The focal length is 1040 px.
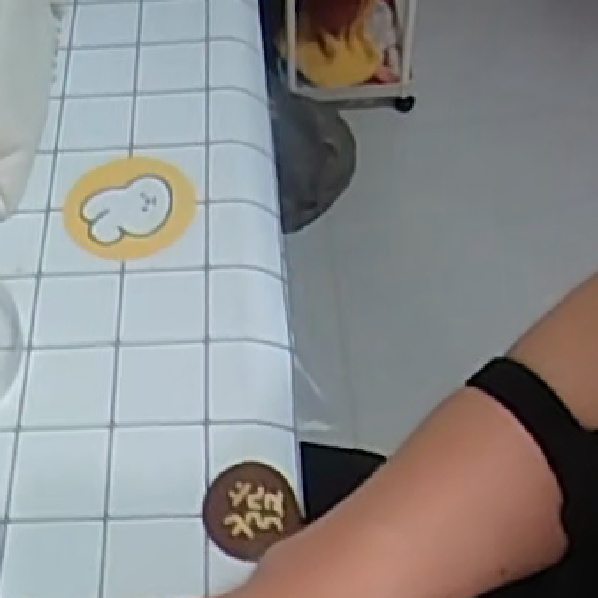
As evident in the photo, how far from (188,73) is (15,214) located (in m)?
0.16

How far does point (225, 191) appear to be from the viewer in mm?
643

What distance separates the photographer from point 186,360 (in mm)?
568

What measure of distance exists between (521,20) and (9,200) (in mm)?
1526

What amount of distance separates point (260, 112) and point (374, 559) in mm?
357

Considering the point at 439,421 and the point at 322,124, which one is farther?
the point at 322,124

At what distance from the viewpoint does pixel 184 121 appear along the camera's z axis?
0.68 metres

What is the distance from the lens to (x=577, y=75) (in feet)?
6.38

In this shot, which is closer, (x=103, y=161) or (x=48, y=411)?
(x=48, y=411)

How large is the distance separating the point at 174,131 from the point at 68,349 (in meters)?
0.18

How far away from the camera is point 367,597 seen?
0.42 meters

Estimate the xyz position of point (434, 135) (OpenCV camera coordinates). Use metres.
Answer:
(0.249, -0.303, 1.925)

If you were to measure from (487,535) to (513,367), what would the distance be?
0.08 metres

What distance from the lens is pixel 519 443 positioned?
45.2cm

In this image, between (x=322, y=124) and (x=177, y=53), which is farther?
(x=322, y=124)

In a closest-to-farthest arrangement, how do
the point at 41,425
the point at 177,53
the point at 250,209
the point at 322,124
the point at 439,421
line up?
the point at 439,421 < the point at 41,425 < the point at 250,209 < the point at 177,53 < the point at 322,124

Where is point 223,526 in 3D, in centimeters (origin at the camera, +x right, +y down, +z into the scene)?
(-3.7, 10.8, 51.8)

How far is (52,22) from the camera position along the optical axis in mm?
722

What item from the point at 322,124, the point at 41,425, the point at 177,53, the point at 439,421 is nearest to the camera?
the point at 439,421

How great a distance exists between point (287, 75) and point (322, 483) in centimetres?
103.0

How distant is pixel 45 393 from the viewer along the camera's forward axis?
1.830 ft

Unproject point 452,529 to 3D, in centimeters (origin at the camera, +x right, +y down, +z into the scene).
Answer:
(6.0, 9.1, 43.8)

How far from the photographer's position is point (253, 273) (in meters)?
0.61
